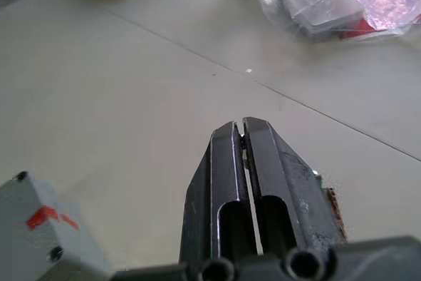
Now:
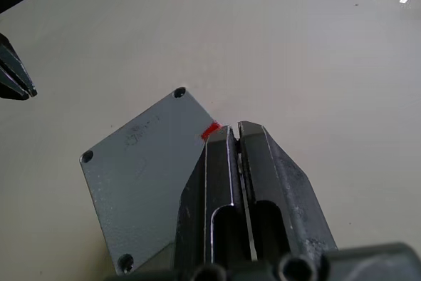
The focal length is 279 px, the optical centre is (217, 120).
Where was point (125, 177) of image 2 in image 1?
out of view
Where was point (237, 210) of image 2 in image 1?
on the gripper
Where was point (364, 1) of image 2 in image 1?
[220, 70]
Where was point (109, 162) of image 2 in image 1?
out of view
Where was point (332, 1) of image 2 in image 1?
[196, 69]
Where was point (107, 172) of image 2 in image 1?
out of view
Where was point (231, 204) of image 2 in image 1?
on the gripper
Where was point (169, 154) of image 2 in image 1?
out of view
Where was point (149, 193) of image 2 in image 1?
out of view
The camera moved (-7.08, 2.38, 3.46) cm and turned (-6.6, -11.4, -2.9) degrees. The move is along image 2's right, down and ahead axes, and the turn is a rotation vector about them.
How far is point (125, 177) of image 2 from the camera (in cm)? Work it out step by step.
Same point in image 1: out of view, so can't triangulate
Estimated depth: about 12.7 cm
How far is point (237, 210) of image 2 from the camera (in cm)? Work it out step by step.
Same point in image 1: it moves with the camera, so can't triangulate
Estimated depth: about 6.3 cm
